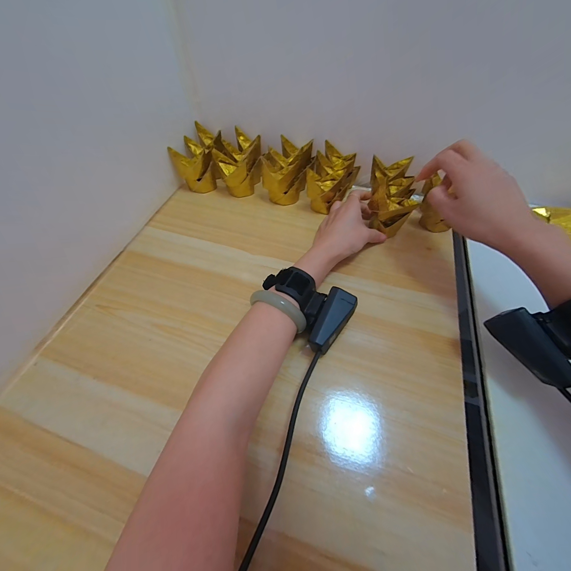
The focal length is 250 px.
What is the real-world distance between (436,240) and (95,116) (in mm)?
565

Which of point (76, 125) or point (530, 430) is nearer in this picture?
point (530, 430)

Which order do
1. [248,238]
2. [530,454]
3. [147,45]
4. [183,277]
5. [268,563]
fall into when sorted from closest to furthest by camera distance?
[268,563]
[530,454]
[183,277]
[248,238]
[147,45]

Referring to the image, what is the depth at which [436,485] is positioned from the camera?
21.2 centimetres

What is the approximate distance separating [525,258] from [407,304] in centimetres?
11.7

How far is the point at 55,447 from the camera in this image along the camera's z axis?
0.757ft

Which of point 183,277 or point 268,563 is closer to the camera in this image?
point 268,563

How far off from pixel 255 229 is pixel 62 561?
1.235 feet

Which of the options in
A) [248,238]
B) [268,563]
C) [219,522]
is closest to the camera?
[219,522]

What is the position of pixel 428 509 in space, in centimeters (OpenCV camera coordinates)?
(11.8, 18.4, 20.4)

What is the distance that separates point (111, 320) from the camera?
304mm

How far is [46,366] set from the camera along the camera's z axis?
27.3 centimetres

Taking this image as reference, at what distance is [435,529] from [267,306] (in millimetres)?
225

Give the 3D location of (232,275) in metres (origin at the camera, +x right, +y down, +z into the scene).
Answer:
(-0.073, -0.014, 0.336)

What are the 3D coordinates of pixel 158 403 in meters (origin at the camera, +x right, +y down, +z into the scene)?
(-0.128, 0.118, 0.248)

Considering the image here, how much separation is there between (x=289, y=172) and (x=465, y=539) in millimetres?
441

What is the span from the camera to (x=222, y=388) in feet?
0.586

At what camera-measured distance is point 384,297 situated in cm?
31.5

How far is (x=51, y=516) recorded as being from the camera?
0.204 meters

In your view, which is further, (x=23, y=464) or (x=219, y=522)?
(x=23, y=464)

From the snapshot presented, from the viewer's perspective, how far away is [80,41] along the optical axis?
1.266ft

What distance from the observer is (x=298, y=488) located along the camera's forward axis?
21.2 cm

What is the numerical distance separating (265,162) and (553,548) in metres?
0.493
